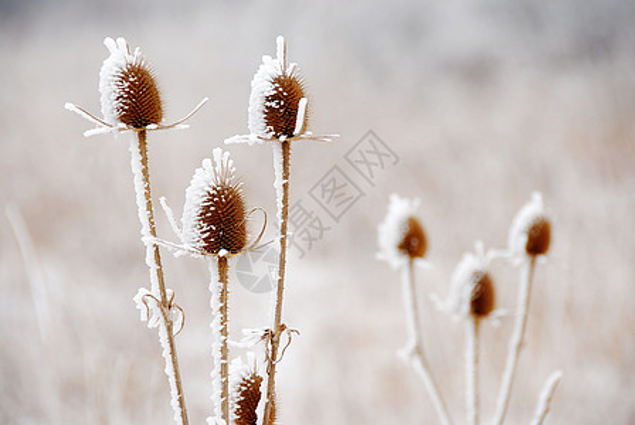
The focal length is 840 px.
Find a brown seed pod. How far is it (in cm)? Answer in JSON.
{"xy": [223, 220], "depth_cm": 62.6}
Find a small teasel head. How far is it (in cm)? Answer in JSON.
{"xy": [216, 208], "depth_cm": 62.5}
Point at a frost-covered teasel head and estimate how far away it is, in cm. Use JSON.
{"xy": [128, 94], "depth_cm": 61.1}
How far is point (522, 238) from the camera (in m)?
0.936
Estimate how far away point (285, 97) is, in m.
0.629
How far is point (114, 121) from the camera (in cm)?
61.6
